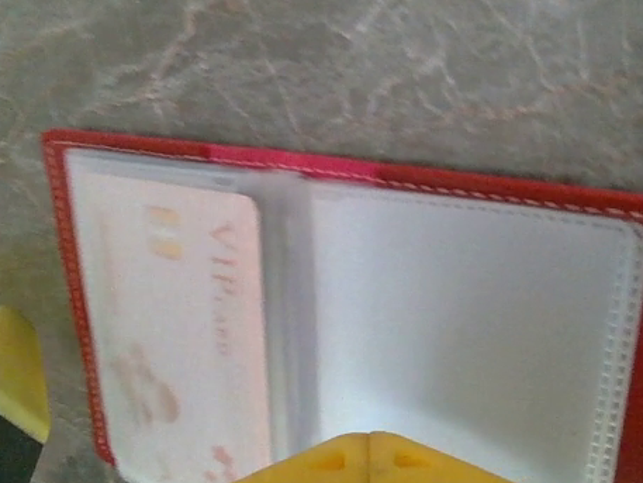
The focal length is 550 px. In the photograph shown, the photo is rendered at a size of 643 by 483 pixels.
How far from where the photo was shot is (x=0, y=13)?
160 millimetres

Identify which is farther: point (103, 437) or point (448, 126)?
point (103, 437)

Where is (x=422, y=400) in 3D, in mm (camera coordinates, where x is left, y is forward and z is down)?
(-20, 107, 31)

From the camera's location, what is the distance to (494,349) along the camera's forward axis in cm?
9.6

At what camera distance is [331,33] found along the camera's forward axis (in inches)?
3.99

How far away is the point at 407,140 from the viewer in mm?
98

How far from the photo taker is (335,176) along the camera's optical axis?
0.107 meters

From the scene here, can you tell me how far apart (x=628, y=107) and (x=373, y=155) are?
44 millimetres

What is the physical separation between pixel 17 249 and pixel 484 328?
159 millimetres

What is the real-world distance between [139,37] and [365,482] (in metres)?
0.109

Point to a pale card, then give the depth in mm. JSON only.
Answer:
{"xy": [175, 327], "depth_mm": 139}

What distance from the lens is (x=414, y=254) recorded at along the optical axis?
0.330ft

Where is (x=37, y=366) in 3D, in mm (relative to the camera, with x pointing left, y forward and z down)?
(84, 170, 37)

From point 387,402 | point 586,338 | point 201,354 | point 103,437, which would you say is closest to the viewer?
point 586,338

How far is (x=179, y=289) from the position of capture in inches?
5.31

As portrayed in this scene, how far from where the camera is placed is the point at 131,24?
131 mm

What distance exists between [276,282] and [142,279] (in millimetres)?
43
